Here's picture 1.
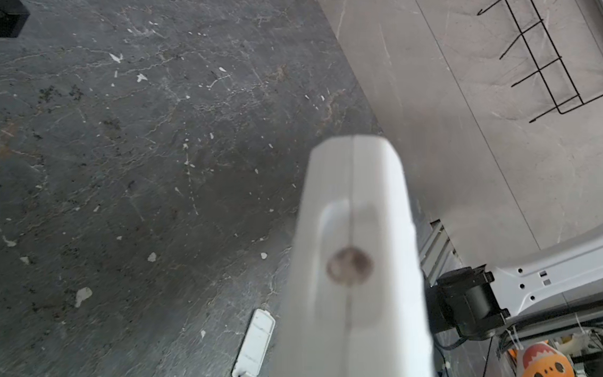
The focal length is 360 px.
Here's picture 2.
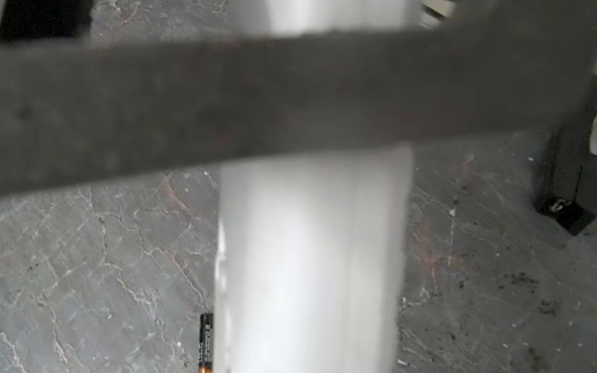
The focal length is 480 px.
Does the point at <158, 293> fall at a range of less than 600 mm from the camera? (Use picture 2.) Yes
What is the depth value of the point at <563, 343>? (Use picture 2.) 308 mm
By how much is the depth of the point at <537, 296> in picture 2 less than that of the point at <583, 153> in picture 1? 285 mm
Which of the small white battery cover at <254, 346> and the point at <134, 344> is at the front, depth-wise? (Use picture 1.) The point at <134, 344>
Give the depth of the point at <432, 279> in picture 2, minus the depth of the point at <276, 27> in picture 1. -293 mm
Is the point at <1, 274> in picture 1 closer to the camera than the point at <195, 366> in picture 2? Yes
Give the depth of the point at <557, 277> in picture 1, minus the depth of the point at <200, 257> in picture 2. 59 mm
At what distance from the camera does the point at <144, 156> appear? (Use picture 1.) 354 mm
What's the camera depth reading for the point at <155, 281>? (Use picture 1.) 317 mm
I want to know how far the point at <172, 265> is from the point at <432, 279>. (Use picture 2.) 174 mm
